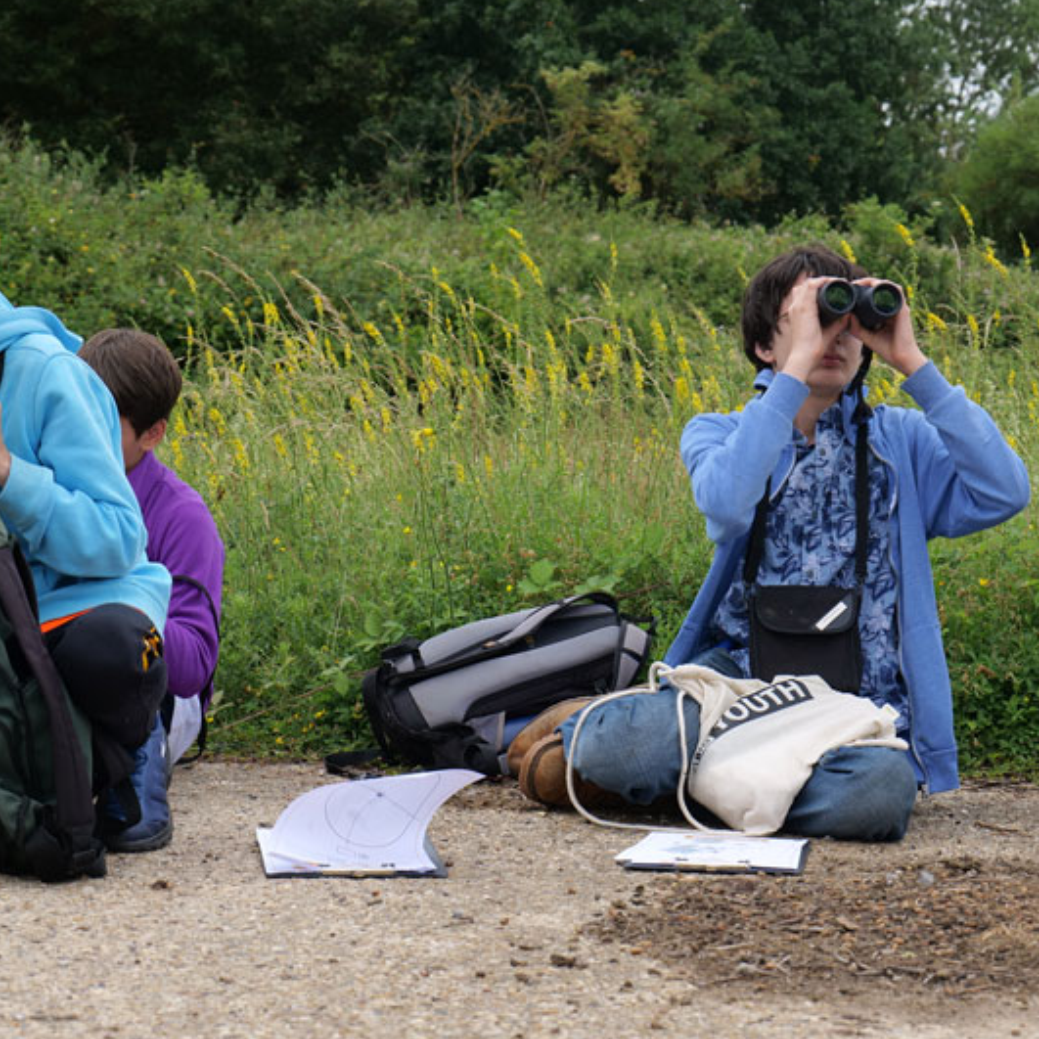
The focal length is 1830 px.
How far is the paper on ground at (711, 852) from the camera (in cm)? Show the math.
Opposite edges: (616, 854), (805, 858)
Physical span ≈ 37.6 cm
Apparent span = √((805 − 616)² + (858 − 854)²) = 189 px
Distance = focal length × physical span / apparent span = 1830 × 37.6 / 189 = 364.1 cm
